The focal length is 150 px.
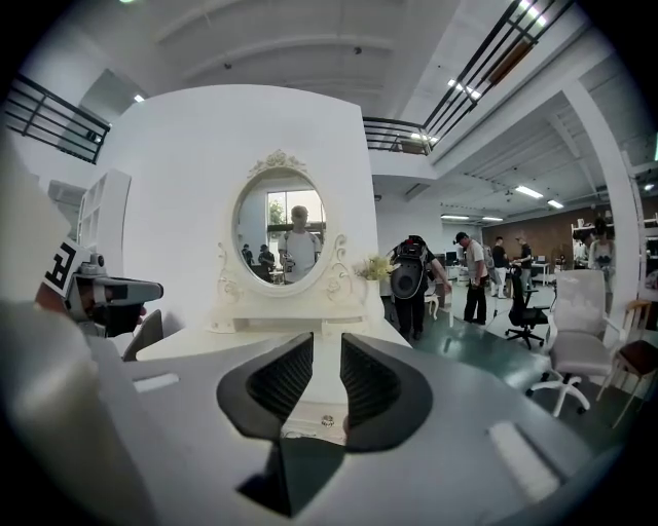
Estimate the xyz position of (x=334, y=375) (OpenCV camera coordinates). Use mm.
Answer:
(21, 337, 388)

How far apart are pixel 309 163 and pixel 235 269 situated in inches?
27.34

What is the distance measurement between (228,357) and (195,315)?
106.8cm

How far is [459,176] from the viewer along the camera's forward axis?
7.564ft

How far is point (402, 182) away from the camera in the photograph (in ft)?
9.03

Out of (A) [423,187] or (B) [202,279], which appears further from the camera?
(A) [423,187]

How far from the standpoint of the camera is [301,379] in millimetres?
89

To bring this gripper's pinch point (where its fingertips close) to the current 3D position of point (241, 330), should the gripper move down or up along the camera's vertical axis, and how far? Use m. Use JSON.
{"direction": "down", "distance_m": 0.305}

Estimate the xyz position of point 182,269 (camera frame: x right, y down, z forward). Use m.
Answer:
(-0.880, 0.065, 0.740)

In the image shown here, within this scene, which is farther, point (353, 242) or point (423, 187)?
point (423, 187)

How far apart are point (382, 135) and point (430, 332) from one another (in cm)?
378.0

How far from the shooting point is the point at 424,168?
8.185 feet

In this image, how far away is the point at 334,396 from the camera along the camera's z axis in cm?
31.3

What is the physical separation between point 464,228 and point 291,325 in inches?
226.26

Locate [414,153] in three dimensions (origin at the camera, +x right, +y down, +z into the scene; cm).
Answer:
(185.7, -224.9, 267.9)

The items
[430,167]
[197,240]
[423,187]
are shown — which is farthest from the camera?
[423,187]

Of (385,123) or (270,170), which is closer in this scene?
(270,170)

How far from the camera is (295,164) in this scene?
75.3cm

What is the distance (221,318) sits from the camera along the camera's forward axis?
646 mm

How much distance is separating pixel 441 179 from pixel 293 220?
3253mm

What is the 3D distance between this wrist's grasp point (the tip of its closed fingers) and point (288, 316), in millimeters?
601

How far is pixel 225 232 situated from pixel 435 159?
347.1 cm

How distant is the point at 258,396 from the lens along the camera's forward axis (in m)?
0.05

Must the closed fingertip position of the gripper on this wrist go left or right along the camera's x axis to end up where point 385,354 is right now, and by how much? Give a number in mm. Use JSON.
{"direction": "right", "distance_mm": 38}

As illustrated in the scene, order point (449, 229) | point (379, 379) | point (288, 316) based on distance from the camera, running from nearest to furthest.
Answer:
point (379, 379), point (288, 316), point (449, 229)

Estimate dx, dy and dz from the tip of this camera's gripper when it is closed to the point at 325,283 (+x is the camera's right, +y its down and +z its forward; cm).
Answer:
(-0.4, 6.8, 66.9)

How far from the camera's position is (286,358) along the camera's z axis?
0.249 ft
